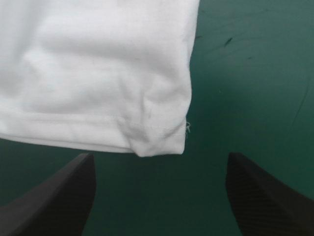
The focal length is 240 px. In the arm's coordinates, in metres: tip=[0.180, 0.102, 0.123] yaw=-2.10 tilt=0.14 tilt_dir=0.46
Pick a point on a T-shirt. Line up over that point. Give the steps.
T-shirt: at (98, 73)
Going straight down, the gripper lands at: (166, 134)
Gap right in the picture ≈ -0.047 m
Gap up in the picture ≈ 0.040 m
Picture right, in the arm's axes = (cos(yaw), sin(yaw)) = (cos(-2.10), sin(-2.10)) = (-0.505, -0.863)
Picture up, in the arm's axes = (-sin(yaw), cos(yaw)) = (0.863, -0.505)
Move = gap right × picture right + gap up × picture up = -0.047 × (-0.505, -0.863) + 0.040 × (0.863, -0.505) = (0.058, 0.020) m
New position = tip + move = (0.180, 0.102) + (0.058, 0.020) = (0.238, 0.122) m
Distance to move = √(0.058² + 0.020²) = 0.061 m
Lined up before the move (within 0.02 m)? 0.061 ≥ 0.02, so no
